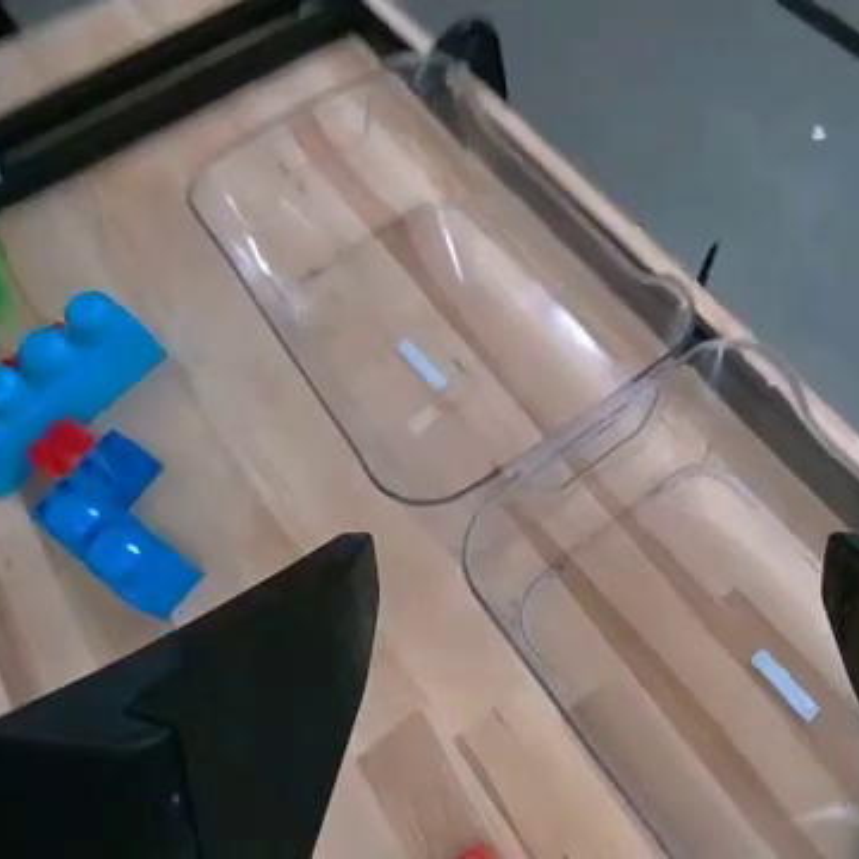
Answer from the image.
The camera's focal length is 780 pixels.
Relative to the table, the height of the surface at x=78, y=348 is 4 centimetres.
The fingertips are 30 centimetres off the table.
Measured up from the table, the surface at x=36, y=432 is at 3 centimetres.
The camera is 41 centimetres above the table.
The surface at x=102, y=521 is 5 centimetres above the table.
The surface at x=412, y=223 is 0 centimetres above the table.
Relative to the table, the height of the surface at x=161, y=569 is 3 centimetres.
